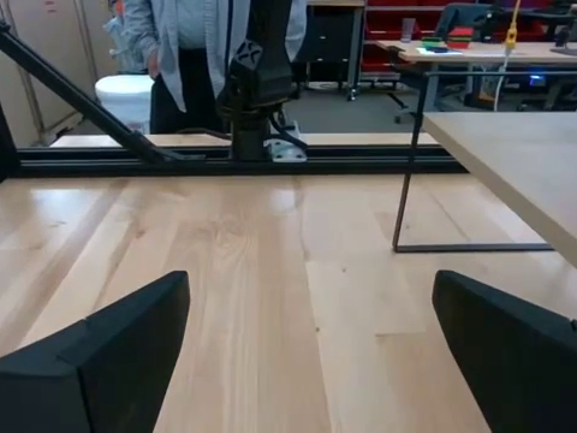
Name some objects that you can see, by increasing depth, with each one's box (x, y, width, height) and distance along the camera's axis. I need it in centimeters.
white bucket: [95, 75, 59, 59]; 205.5 cm
cup: [400, 18, 15, 24]; 248.9 cm
black drawer cabinet: [296, 7, 57, 56]; 357.5 cm

